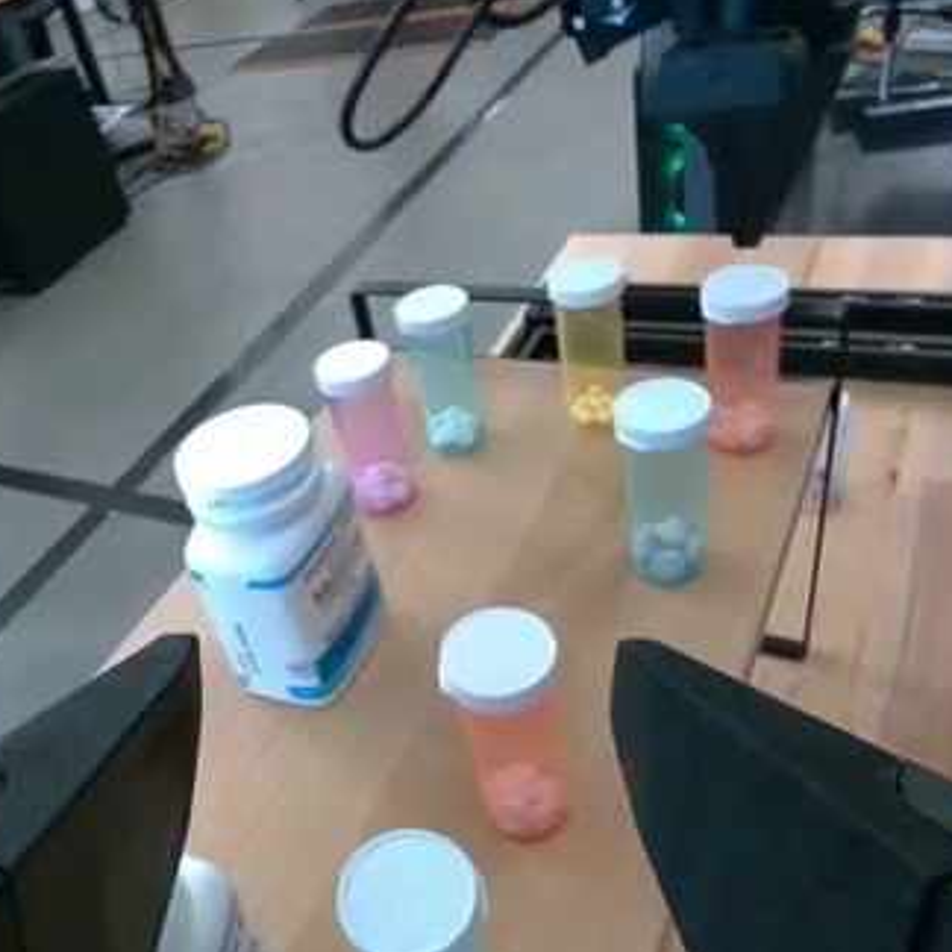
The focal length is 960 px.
How far left/right must the TCP travel to sit in line with the pink bottle at (354, 365)? Give it in centimetres. Tell me briefly.
Maybe 0.6 centimeters to the left.
Give me the fingertip distance to the white bottle at (283, 574). Give it in centimetres. Tell me briefly.
15.1 centimeters in a straight line.
What's the forward offset of the pink bottle at (354, 365) from the fingertips along the tool axis? Give it in centimetres. Tell me briefly.
The pink bottle at (354, 365): 22.9 centimeters.
